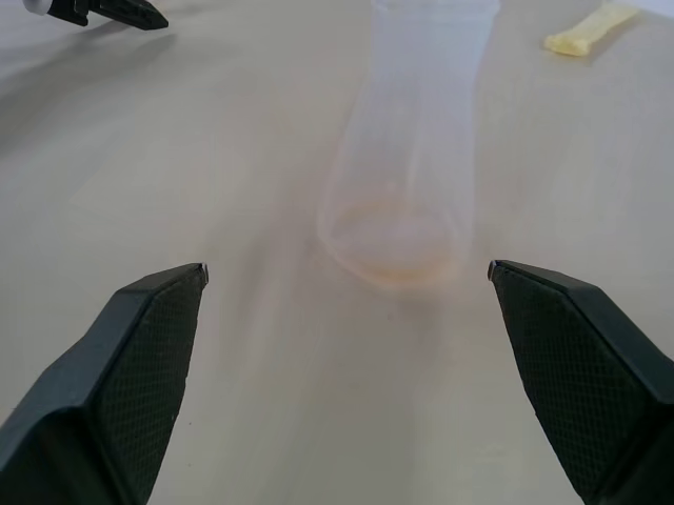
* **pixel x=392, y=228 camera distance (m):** 0.25
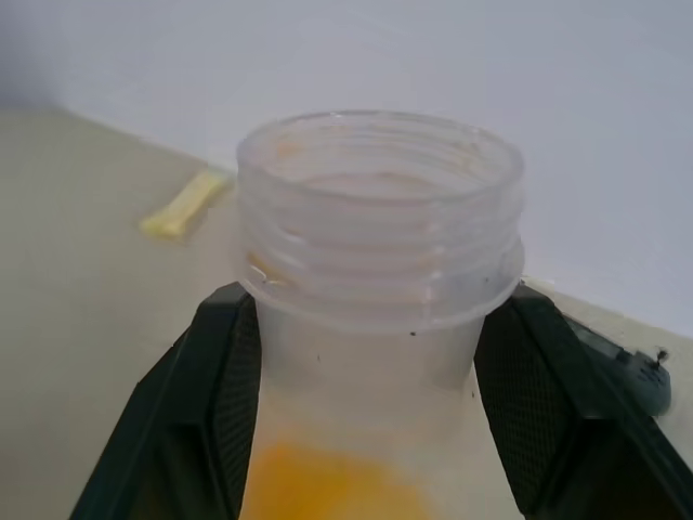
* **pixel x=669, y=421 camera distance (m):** 0.39
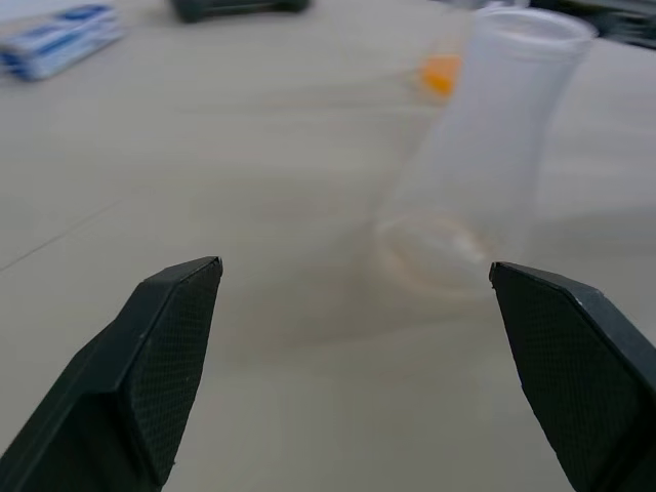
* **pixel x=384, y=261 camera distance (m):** 0.22
